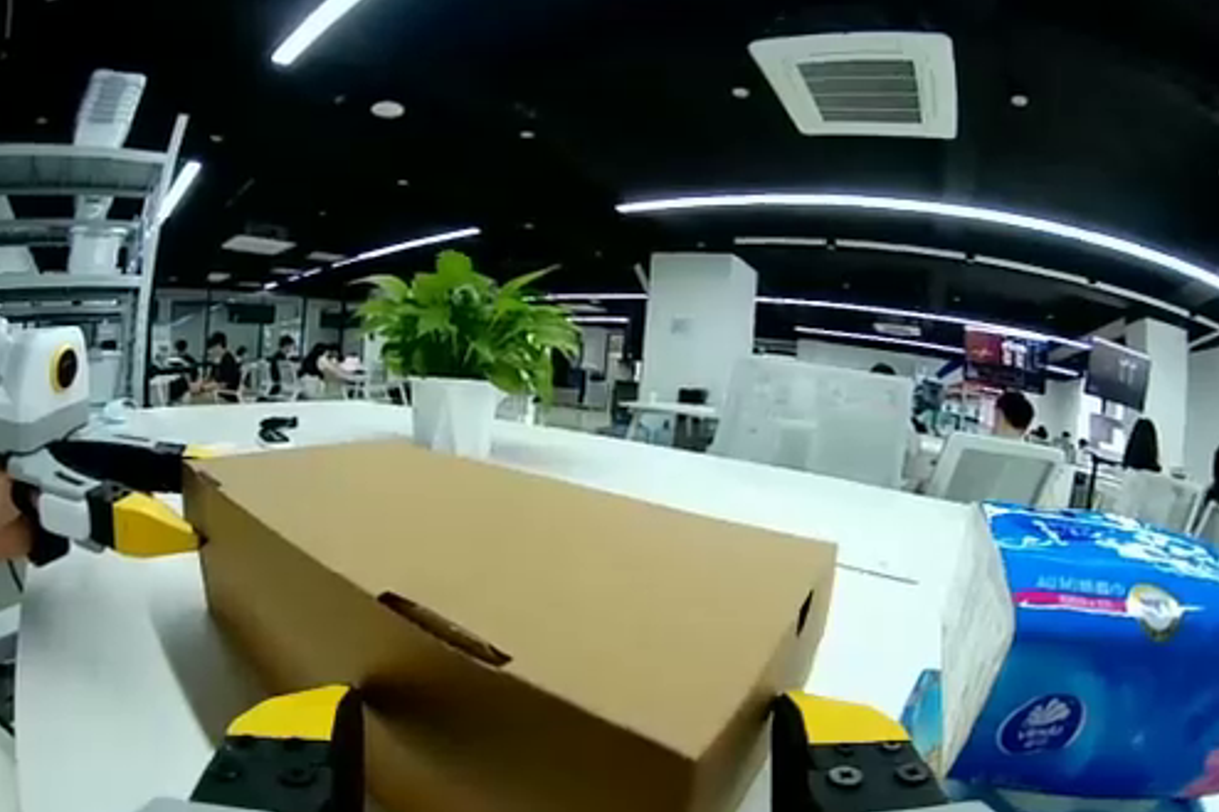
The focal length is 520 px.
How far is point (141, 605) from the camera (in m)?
0.240
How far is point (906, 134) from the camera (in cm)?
188.4
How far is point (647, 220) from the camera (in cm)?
448.6
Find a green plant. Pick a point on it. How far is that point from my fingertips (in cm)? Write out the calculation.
Where the fingertips would meet: at (592, 675), depth ~ 12.8 cm
Green plant: at (455, 324), depth ~ 76.6 cm
Forward = object depth - fingertip depth = 76.6 - 12.8 = 63.8 cm
Right of the fingertips ~ -15.5 cm
Down from the fingertips ~ -26.8 cm
Distance = sqrt(forward**2 + right**2 + down**2) = sqrt(63.8**2 + (-15.5)**2 + (-26.8)**2) = 70.9 cm
